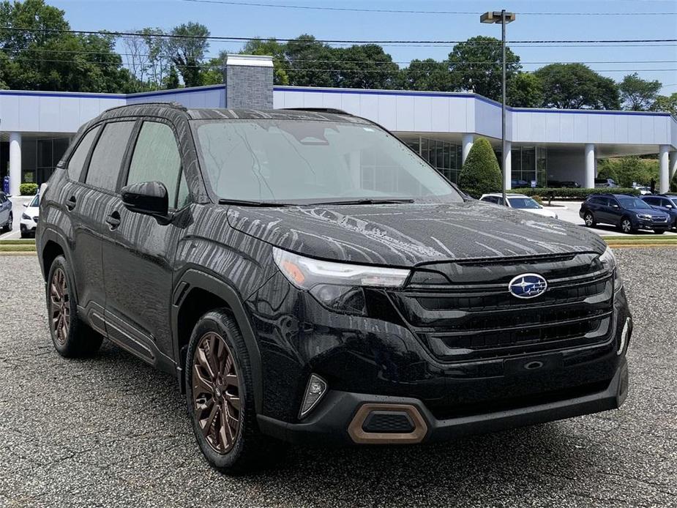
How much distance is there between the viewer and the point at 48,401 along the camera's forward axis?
15.9 feet

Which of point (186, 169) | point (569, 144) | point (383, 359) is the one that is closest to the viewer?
point (383, 359)

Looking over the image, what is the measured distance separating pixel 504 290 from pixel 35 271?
34.7 feet

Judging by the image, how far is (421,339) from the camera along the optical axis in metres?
2.89

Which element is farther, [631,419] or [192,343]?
[631,419]

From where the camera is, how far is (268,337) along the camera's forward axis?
3.05m

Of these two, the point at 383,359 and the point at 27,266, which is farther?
the point at 27,266

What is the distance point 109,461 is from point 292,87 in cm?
4084

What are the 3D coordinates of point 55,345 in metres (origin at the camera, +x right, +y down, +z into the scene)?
(-2.31, 0.75, 6.04)

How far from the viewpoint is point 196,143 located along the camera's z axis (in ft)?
13.4

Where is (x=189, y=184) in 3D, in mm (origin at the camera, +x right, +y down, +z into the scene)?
(-793, -373, 3936)

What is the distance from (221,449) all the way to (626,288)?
7.17 m

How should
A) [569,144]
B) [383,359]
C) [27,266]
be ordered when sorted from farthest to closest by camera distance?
1. [569,144]
2. [27,266]
3. [383,359]

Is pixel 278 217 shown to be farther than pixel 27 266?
No

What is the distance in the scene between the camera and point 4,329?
728cm

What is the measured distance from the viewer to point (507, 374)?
3.00 meters

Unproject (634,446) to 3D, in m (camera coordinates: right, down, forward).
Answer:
(1.62, 1.05, 4.04)

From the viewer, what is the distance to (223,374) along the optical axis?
3.45 metres

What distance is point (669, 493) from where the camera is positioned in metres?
3.40

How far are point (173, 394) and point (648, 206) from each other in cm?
2830

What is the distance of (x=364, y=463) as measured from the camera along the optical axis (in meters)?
3.73

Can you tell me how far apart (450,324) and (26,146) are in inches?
2264

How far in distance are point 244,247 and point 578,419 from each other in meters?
2.47
